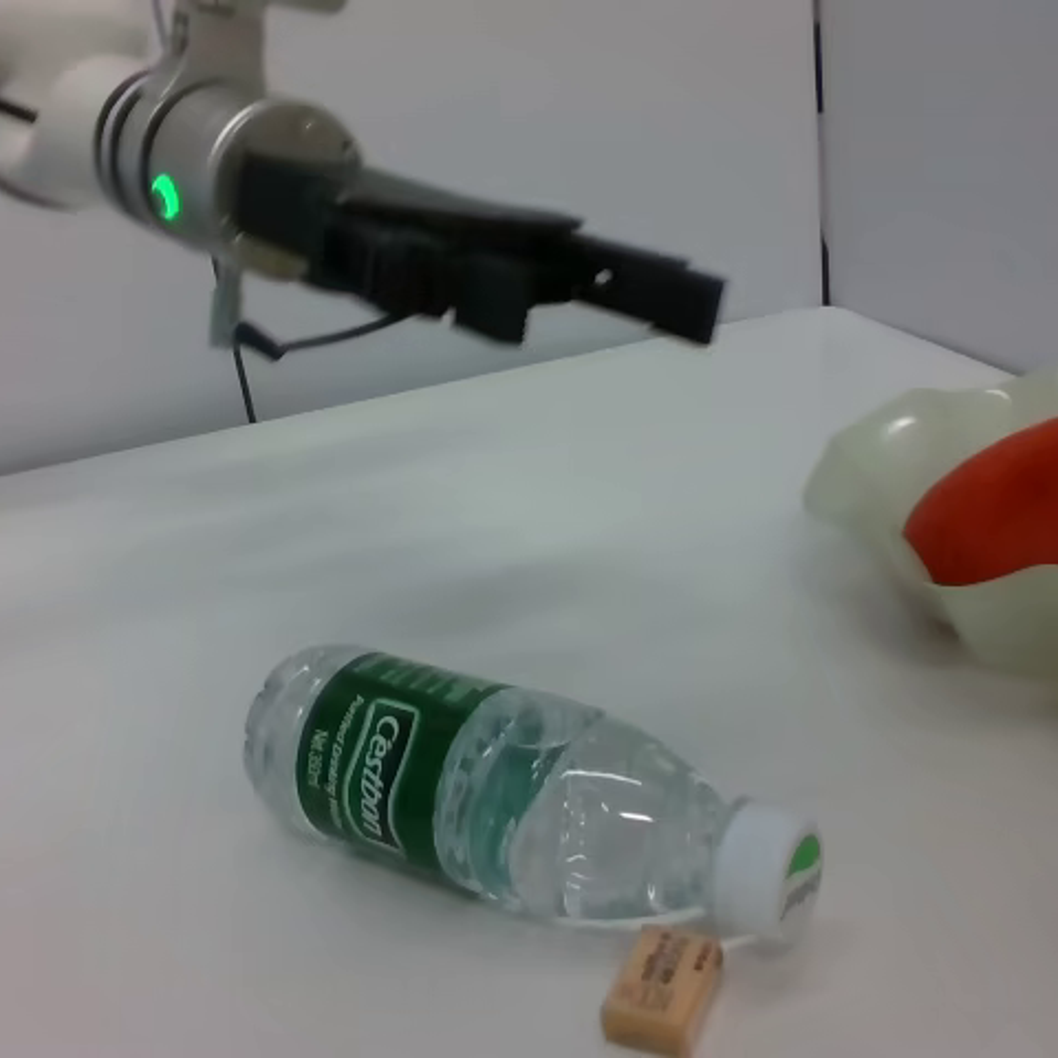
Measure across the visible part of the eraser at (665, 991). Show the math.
Real span ≈ 2.4 cm
Edge pixels: (621, 973), (708, 1009)
Span in pixels = √((708 − 621)² + (1009 − 973)²) = 94 px
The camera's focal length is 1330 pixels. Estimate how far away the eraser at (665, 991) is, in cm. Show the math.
Depth = focal length × real span ÷ span in pixels = 1330 × 2.4 ÷ 94 = 34.0 cm
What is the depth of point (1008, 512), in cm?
47.2
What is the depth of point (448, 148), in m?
0.84
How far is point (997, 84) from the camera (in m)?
0.71
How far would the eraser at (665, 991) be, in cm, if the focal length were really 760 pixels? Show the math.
Depth = focal length × real span ÷ span in pixels = 760 × 2.4 ÷ 94 = 19.4 cm
